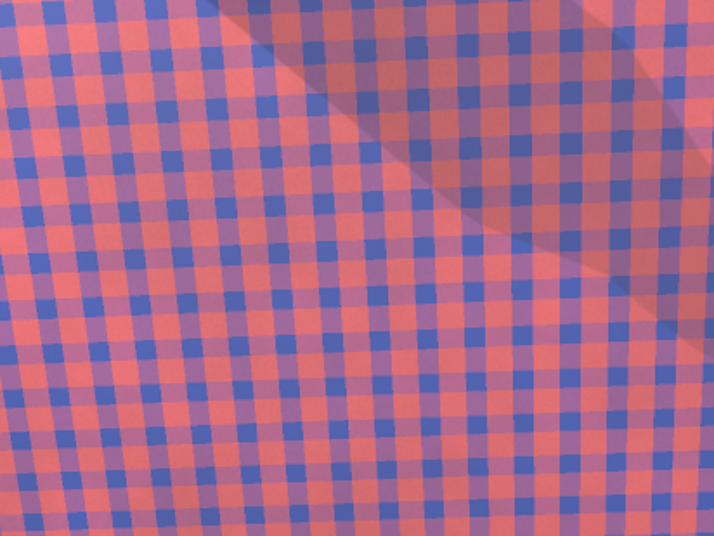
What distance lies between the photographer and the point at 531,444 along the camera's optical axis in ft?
0.851

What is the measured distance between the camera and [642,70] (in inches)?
9.10

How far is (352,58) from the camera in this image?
0.234 meters

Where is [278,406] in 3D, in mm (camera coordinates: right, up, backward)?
(-21, -38, -260)

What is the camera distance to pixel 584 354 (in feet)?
0.826

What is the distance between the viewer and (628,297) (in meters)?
0.247

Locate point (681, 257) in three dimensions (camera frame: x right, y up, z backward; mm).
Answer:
(84, 3, -243)

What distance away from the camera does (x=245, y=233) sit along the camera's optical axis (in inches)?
9.73

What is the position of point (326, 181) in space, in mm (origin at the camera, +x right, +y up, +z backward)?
(-8, 22, -242)

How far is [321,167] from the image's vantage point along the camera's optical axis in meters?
0.241

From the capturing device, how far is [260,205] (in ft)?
0.803

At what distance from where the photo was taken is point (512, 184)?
240mm

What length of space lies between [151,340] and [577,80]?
0.130m

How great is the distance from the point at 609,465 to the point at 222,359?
0.109 meters
